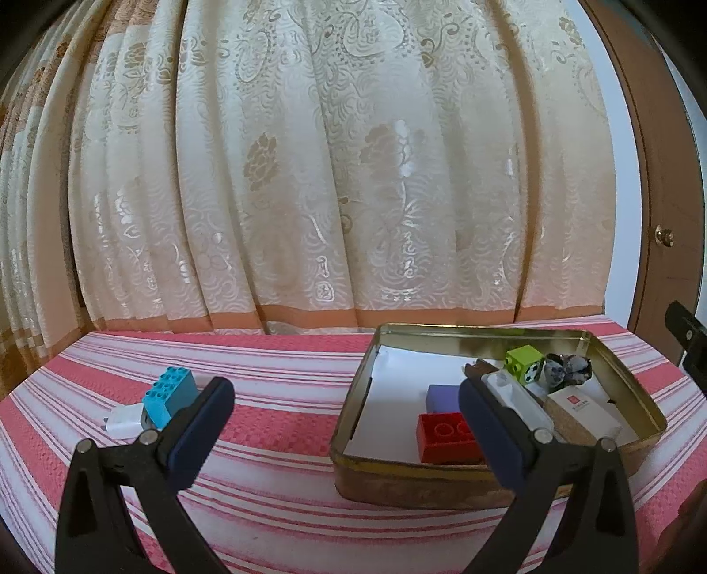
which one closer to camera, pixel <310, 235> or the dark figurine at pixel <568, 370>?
The dark figurine at pixel <568, 370>
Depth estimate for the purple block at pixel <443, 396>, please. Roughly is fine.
About 0.20 meters
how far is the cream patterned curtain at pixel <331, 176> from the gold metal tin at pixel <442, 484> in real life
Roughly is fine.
About 0.35 meters
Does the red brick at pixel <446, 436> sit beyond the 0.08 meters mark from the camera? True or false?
True
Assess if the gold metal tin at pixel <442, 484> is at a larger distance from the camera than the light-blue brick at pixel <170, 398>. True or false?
False
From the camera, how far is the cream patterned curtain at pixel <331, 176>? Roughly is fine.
About 0.33 meters
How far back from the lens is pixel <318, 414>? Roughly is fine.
About 0.25 meters
